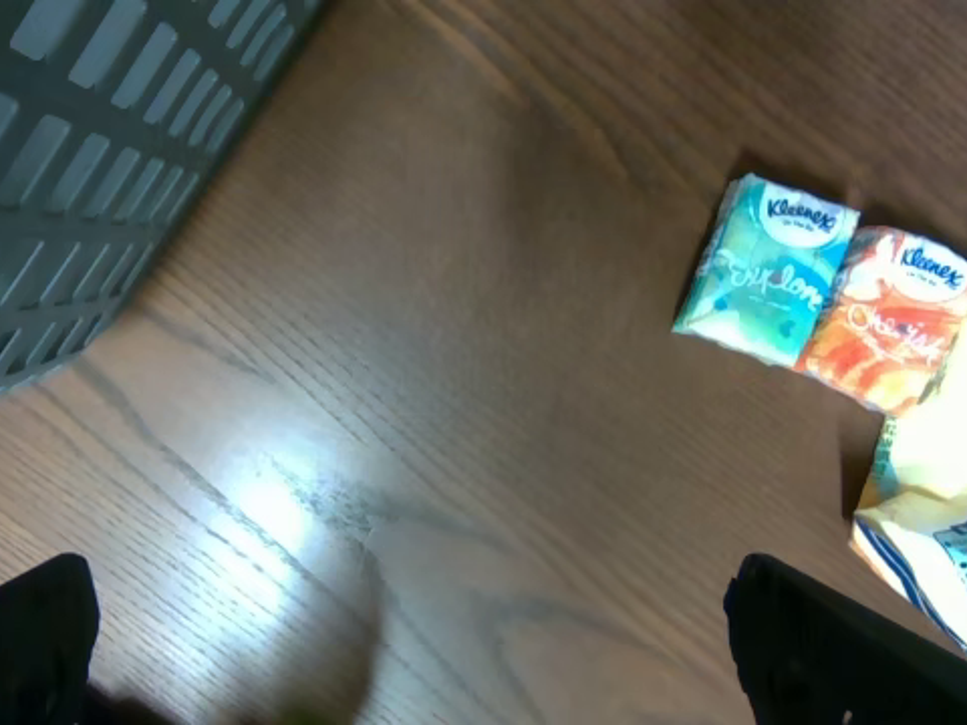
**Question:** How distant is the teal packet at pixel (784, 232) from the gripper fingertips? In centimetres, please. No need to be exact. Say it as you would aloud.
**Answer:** twenty-seven centimetres

